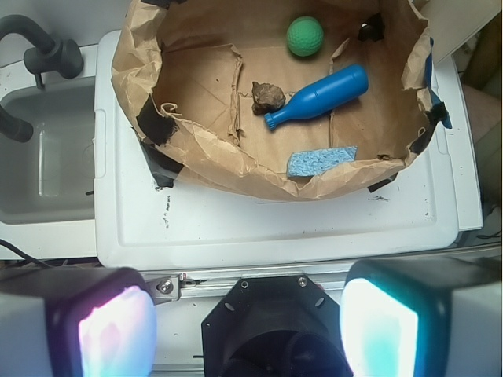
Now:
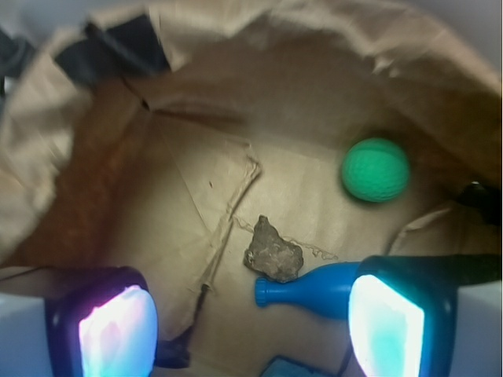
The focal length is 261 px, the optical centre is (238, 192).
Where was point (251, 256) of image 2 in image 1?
[256, 97]
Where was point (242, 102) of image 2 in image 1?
[218, 26]
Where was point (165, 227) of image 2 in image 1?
[200, 113]
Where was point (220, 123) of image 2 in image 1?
[209, 45]
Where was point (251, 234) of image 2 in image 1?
[251, 98]
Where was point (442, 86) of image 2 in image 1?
out of view
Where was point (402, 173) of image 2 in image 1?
[317, 28]
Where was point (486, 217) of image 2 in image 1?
[374, 39]
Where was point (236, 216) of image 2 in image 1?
[239, 91]
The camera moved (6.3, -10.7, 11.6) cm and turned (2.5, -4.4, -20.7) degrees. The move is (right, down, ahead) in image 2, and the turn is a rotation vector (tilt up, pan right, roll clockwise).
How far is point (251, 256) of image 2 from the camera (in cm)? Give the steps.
In image 1: (256, 97)
Lens distortion: small
Corrected for the turn = (256, 97) rotated by (-2.5, 4.4, 20.7) degrees = (306, 124)
Shift in y = 124 − 256 = -132 px
Pixels from centre = 124 − 192 = -68 px
Depth = (focal length × move down − pixels from centre × move ahead) / shift = (261 × (-10.7) − (-68) × 11.6) / (-132) = (-2792.7 − (-788.8)) / (-132) = -2003.9 / (-132) = 15.2 cm
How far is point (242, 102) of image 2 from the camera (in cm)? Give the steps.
In image 1: (218, 26)
Lens distortion: too large to triangulate
Depth ≈ 18.0 cm
